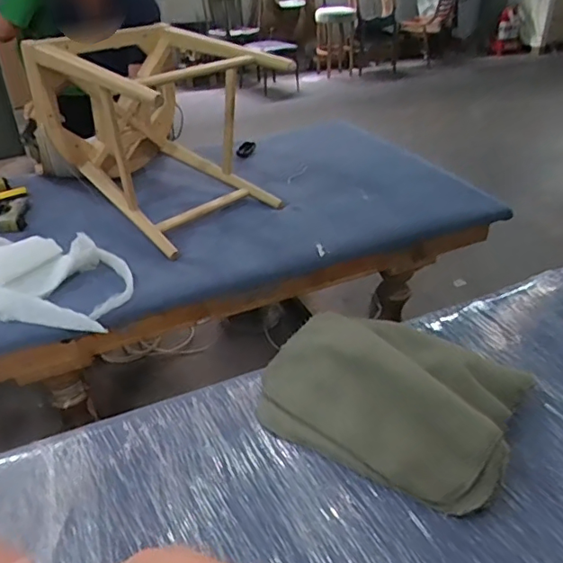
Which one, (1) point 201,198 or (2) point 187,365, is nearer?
(1) point 201,198

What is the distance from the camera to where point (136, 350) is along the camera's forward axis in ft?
7.198

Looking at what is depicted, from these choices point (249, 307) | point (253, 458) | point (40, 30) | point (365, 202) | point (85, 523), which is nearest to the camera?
point (85, 523)

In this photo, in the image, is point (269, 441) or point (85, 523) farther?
point (269, 441)

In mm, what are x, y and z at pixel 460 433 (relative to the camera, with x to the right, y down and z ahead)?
(337, 286, 1006)

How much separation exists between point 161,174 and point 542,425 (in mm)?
1406

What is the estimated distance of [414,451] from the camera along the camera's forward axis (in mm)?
987

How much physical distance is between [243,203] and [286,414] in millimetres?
761

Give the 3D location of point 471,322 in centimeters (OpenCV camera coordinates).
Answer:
(48.5, 10.4, 135.8)

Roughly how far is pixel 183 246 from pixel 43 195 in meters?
0.563

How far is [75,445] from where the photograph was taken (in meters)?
1.054

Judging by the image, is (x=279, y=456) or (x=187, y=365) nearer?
(x=279, y=456)

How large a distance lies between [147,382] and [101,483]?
1142 mm

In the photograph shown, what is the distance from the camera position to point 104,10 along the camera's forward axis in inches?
74.00

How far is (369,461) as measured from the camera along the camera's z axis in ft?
3.274

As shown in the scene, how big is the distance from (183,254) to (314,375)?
20.71 inches

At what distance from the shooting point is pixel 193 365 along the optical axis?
2108 mm

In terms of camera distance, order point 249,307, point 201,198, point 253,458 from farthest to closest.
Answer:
point 201,198
point 249,307
point 253,458

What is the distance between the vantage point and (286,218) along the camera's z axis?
61.69 inches

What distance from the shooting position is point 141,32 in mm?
1660

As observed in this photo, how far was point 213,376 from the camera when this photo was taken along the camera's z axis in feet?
6.958

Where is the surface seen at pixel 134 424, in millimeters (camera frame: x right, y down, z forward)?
(-303, 294, 1097)

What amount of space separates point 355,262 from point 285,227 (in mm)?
224
